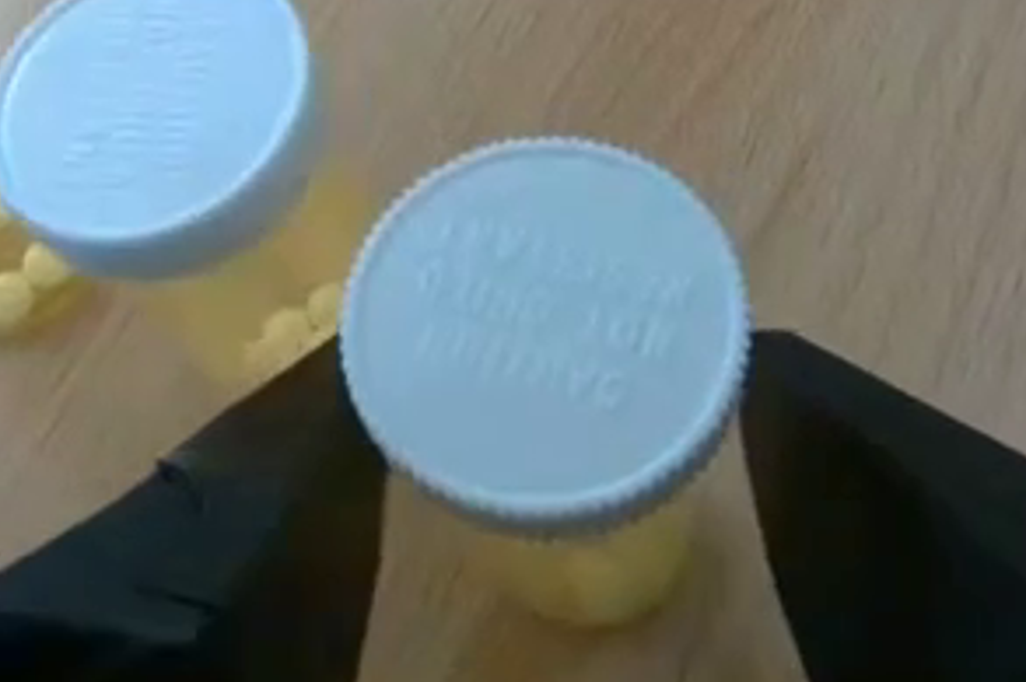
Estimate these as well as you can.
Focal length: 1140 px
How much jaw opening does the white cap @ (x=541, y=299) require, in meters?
0.025 m.
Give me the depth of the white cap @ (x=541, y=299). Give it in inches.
2.7 in.
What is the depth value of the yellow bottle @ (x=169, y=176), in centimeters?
7.9 cm.
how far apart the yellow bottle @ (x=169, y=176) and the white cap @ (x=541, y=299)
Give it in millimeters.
28 mm.
